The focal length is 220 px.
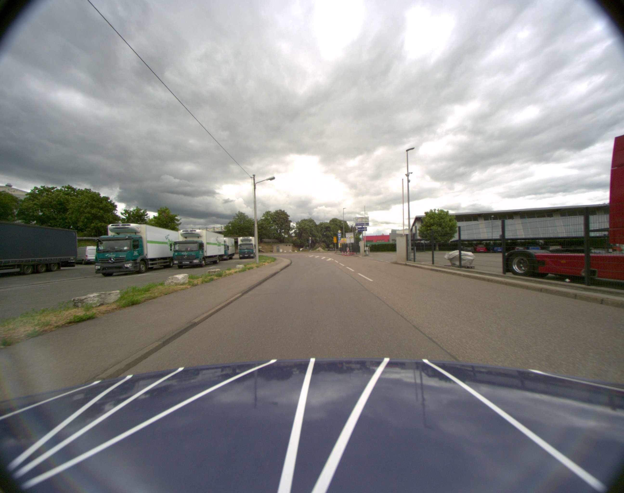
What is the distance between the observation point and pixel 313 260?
2909 centimetres

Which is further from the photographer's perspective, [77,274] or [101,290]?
[77,274]

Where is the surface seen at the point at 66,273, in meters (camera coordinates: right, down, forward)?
(-20.94, 2.12, 18.60)

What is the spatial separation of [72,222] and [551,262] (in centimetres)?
6977

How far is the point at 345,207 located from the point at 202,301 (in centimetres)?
4286

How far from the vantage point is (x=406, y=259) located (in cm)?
1712

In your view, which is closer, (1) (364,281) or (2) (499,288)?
(2) (499,288)

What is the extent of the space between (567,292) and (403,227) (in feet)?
41.8

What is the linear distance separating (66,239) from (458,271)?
32.4 meters

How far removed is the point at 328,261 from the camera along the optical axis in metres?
25.3

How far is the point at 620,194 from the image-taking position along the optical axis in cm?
538

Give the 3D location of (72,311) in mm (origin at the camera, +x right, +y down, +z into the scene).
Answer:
(-7134, 1843, 6501)

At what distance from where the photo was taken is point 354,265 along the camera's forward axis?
18364 mm

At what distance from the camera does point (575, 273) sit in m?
6.31

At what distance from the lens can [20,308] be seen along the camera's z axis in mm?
6905

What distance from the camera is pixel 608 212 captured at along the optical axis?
18.3ft

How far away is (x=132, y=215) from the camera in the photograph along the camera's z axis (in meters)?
54.2

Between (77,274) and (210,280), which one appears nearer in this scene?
(210,280)

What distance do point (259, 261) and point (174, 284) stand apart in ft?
53.2

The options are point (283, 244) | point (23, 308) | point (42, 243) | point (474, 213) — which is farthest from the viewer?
point (283, 244)

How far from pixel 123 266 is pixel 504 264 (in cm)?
2218

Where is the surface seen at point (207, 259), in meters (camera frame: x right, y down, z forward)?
(-11.01, 1.07, 22.92)

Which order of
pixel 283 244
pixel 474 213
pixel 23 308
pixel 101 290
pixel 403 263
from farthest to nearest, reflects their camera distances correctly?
1. pixel 283 244
2. pixel 474 213
3. pixel 403 263
4. pixel 101 290
5. pixel 23 308
